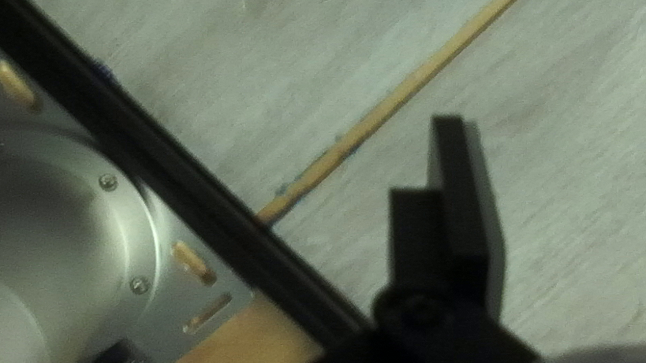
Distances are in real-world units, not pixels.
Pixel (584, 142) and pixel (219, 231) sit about 180 millimeters from each other.
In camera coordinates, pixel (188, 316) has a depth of 439 millimeters.
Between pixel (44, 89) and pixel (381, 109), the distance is 155 millimeters.
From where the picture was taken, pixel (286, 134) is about 406 millimeters away.
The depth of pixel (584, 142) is 402 millimeters.
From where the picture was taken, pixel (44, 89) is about 394 millimeters away.
